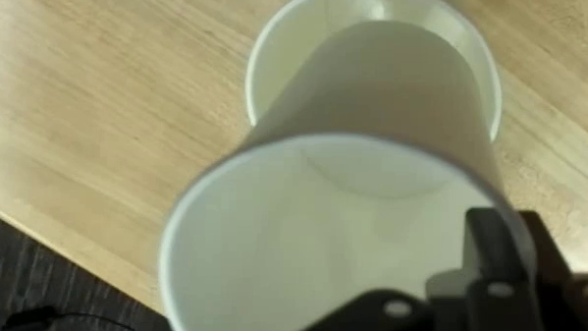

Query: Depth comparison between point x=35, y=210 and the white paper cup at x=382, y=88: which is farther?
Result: point x=35, y=210
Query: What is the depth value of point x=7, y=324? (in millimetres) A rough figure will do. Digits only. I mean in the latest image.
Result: 1915
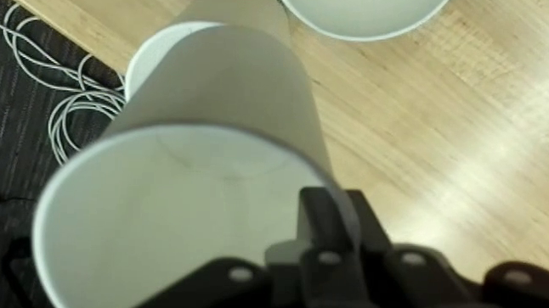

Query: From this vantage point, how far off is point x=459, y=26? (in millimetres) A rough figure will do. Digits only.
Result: 340
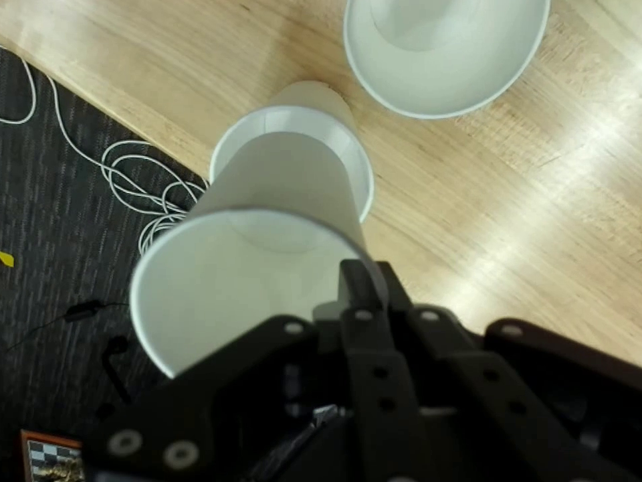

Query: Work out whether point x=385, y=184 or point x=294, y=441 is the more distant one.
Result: point x=385, y=184
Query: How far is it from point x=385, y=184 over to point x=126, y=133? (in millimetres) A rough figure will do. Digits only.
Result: 1211
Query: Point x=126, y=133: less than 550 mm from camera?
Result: Nope
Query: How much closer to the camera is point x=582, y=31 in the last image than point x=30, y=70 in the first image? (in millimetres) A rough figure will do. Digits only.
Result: 77
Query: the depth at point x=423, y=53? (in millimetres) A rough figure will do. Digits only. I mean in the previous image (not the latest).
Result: 351
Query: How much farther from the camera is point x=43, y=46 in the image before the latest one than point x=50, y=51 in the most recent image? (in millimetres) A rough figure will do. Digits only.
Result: 1159
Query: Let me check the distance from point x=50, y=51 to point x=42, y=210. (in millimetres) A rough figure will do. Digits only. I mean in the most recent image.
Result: 1414
